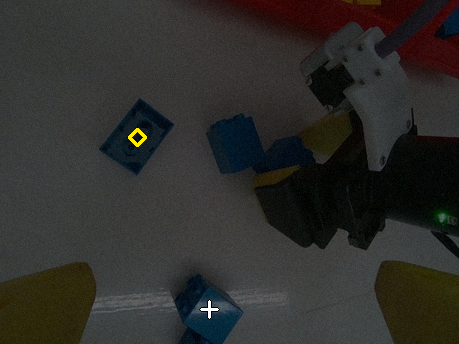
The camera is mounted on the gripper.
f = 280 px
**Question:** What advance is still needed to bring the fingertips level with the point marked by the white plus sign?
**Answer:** 7.6 cm

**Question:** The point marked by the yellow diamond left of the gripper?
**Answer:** yep

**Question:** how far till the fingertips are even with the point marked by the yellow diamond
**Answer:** 12.6 cm

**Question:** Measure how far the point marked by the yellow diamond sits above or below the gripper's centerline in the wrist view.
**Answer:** up by 0.6 cm

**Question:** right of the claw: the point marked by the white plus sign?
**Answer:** nope

